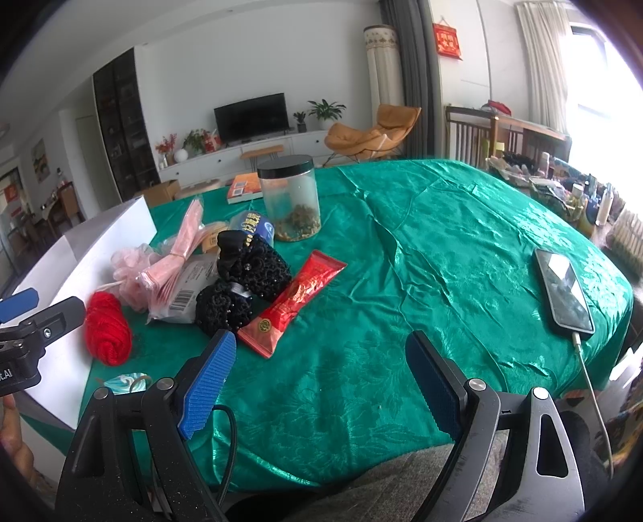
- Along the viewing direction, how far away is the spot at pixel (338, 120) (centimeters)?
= 256.7
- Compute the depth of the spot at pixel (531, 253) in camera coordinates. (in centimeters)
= 27.0
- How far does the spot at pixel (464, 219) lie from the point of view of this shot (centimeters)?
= 36.9
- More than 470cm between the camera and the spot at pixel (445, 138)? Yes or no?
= No.
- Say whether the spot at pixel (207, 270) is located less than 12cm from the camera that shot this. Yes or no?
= No.
